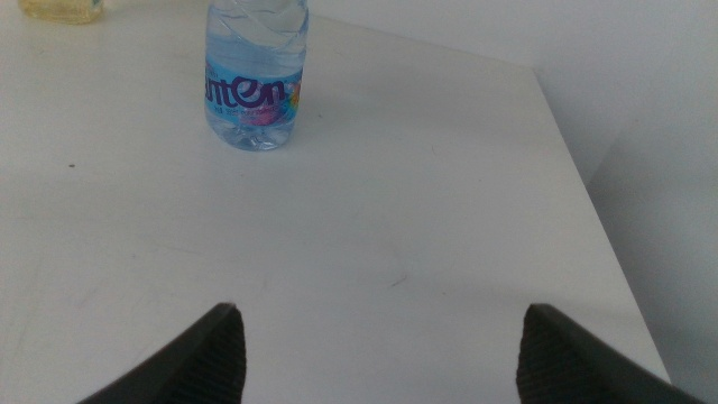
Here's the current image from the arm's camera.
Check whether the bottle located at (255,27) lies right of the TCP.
No.
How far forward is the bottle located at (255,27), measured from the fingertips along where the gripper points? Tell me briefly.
Along the tool axis, the bottle located at (255,27) sits beyond the tool tip by 238mm.
